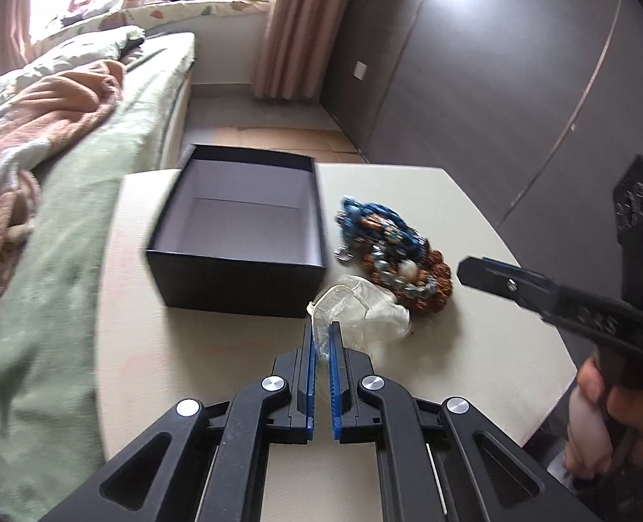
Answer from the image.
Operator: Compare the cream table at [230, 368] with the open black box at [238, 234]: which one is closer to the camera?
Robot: cream table
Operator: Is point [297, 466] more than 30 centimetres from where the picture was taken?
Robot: no
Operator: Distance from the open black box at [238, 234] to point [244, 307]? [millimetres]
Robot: 73
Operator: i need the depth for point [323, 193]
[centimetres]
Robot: 28.6
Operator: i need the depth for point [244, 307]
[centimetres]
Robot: 17.6
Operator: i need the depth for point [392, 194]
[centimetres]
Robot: 31.6
